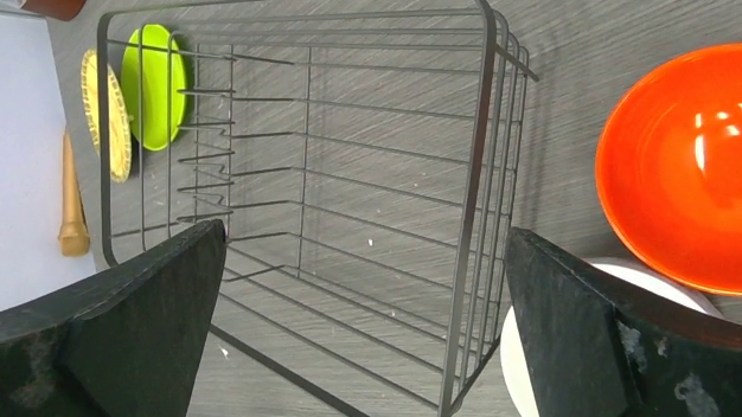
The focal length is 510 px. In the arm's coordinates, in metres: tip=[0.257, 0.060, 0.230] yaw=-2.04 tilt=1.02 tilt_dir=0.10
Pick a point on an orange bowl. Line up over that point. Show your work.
Orange bowl: at (733, 155)
Going straight down, the gripper lands at: (598, 182)
Error right in the picture ≈ 0.070 m
Error up in the picture ≈ 0.019 m
Picture right, in the arm's axes = (cos(yaw), sin(yaw)) = (cos(-2.04), sin(-2.04)) = (-0.452, -0.892)
Picture up, in the arm's axes = (-sin(yaw), cos(yaw)) = (0.892, -0.452)
Move = error right · picture right + error up · picture up = 0.070 · (-0.452, -0.892) + 0.019 · (0.892, -0.452) = (-0.015, -0.071) m
New position = tip + move = (0.257, 0.060) + (-0.015, -0.071) = (0.242, -0.011) m
Length of the move = √((-0.015)² + (-0.071)²) = 0.073 m
Lined up already (within 0.02 m)? 0.073 ≥ 0.02, so no
